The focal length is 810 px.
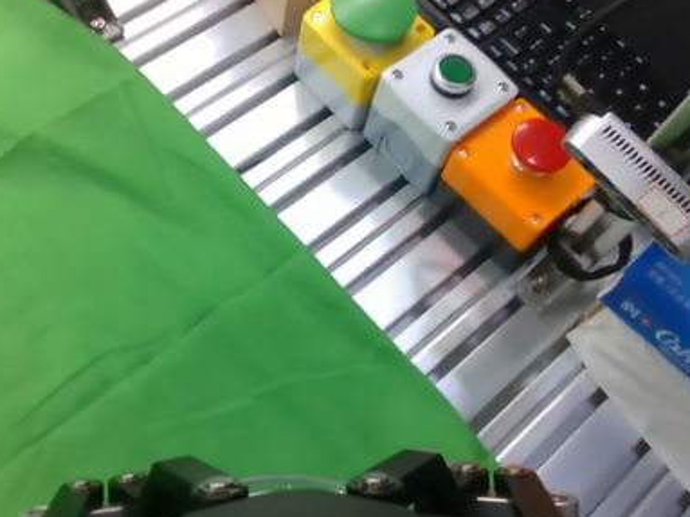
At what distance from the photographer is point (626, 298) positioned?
0.513 metres

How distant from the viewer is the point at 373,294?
557 millimetres

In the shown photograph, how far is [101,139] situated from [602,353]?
1.221ft

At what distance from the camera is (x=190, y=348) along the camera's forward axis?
0.516 metres

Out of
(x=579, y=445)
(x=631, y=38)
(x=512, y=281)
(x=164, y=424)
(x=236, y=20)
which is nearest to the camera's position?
(x=164, y=424)

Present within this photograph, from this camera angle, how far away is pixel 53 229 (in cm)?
53.5

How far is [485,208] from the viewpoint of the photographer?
0.551m

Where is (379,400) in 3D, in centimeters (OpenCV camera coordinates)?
(2.2, 9.0, 52.1)

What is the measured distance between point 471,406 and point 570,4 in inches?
13.82

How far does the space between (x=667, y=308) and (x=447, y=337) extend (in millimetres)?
137

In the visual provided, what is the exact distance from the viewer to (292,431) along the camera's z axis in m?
0.504

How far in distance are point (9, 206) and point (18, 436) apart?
0.510ft

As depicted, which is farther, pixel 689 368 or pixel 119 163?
pixel 119 163

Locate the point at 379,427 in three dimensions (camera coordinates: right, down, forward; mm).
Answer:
(21, 106, 513)

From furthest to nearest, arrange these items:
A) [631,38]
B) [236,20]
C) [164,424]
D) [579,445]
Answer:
[631,38], [236,20], [579,445], [164,424]

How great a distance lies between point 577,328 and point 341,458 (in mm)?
189

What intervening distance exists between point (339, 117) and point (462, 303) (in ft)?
0.549

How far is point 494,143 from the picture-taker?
1.788 feet

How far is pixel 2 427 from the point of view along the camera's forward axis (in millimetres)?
478

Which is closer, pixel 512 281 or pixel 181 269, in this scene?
pixel 181 269

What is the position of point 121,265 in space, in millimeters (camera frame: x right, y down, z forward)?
(-147, 5, 532)

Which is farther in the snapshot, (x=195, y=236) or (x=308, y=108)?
(x=308, y=108)

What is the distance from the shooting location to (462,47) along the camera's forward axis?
56.4 centimetres
